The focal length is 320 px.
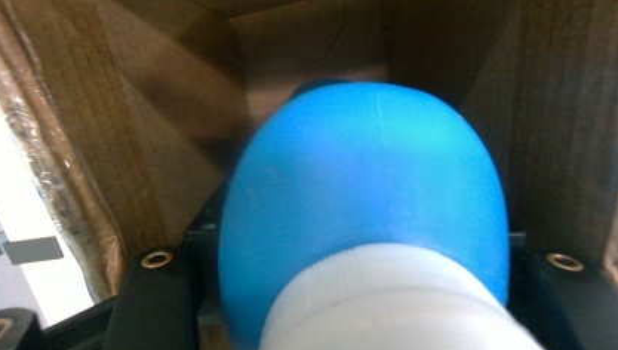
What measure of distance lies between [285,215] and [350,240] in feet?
0.05

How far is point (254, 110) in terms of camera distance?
0.781ft

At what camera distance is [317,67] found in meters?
0.23

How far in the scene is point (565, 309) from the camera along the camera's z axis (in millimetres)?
63

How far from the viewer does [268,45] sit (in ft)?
0.74

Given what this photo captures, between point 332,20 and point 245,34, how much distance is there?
0.06 metres

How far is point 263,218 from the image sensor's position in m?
0.07

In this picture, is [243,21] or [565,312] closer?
[565,312]

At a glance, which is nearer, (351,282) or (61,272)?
(351,282)

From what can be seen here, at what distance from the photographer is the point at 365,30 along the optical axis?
223 mm

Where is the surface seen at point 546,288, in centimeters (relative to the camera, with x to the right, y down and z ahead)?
(5.1, 2.4, 6.9)

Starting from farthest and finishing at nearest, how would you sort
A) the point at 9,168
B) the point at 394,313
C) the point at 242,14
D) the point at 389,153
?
the point at 9,168
the point at 242,14
the point at 389,153
the point at 394,313

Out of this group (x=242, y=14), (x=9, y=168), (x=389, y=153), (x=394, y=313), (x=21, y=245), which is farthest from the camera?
(x=21, y=245)

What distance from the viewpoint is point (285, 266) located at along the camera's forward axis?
0.07m

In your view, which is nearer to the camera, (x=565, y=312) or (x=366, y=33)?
(x=565, y=312)

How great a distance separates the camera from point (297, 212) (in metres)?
0.07

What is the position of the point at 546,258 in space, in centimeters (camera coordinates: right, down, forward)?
(5.7, 2.0, 7.7)

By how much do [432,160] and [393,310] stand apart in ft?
0.12

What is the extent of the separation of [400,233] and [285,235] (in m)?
0.03

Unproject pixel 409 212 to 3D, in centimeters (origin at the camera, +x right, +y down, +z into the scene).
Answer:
(2.2, 0.8, 6.9)

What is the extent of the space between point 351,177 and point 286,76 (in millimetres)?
181

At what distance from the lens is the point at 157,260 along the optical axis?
80mm

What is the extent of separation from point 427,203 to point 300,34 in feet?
0.62
